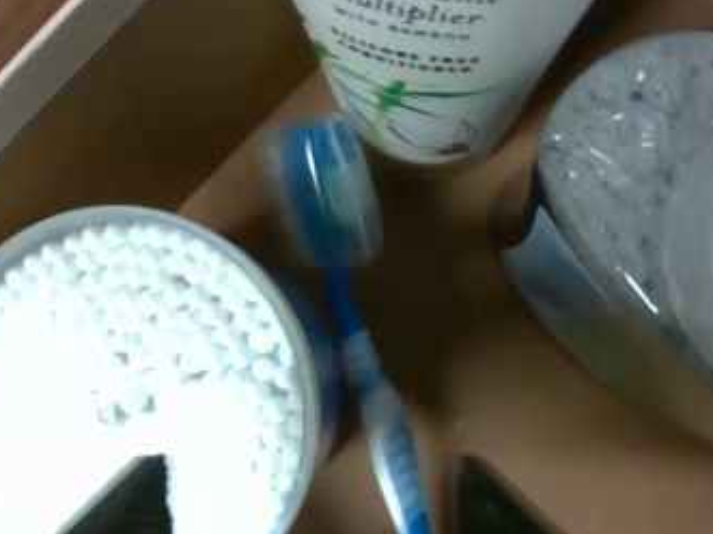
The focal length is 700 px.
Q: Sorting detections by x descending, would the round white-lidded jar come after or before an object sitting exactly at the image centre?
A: After.
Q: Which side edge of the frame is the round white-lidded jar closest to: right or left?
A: Left.
